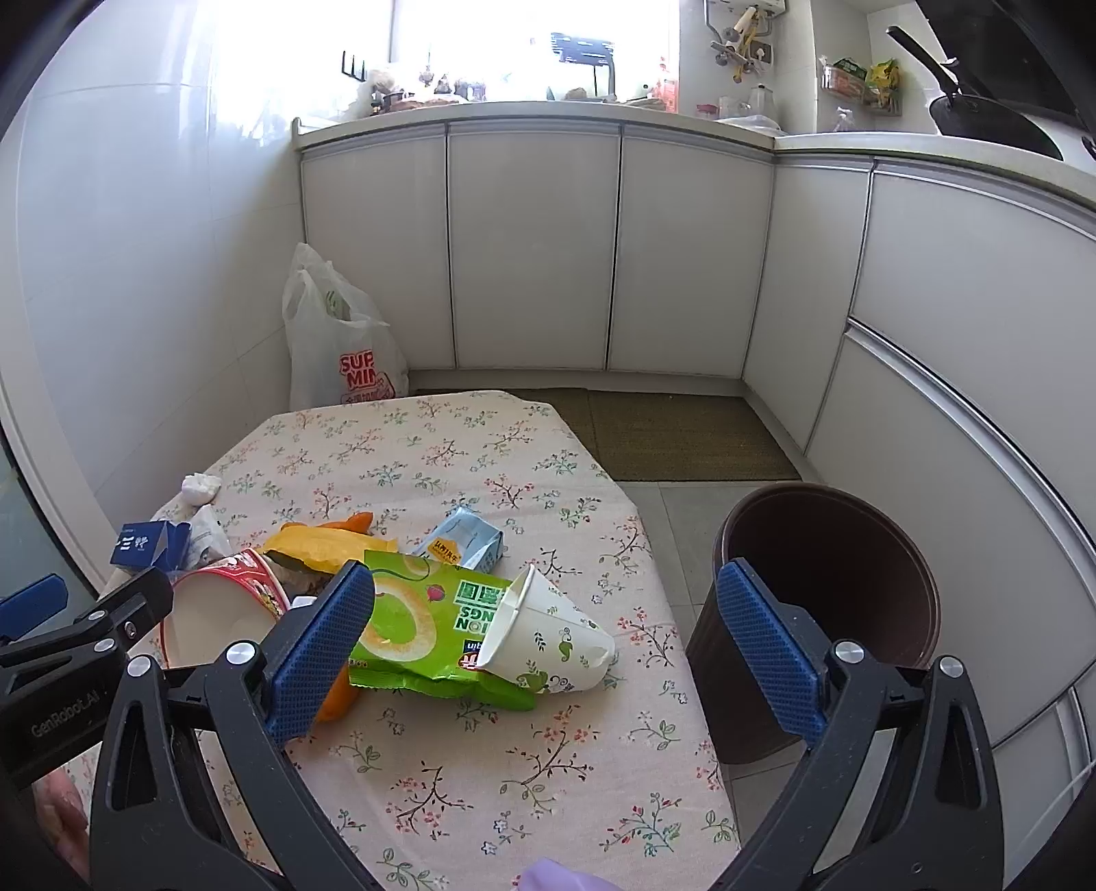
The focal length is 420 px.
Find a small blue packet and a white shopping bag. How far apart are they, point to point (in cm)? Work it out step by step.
Small blue packet: pixel (462, 539), depth ≈ 35.7 cm
White shopping bag: pixel (344, 354), depth ≈ 87.5 cm
Difference across the image ≈ 49.2 cm
Depth difference = 87.5 - 35.7 = 51.8 cm
Straight-line distance = √(difference across the image² + depth difference²) = √(49.2² + 51.8²) = 71.4 cm
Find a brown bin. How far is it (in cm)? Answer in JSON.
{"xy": [835, 558], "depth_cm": 41.8}
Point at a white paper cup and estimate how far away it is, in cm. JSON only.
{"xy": [542, 645], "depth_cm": 25.2}
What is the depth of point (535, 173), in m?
0.838
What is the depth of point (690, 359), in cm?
111.9
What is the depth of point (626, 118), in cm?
74.3
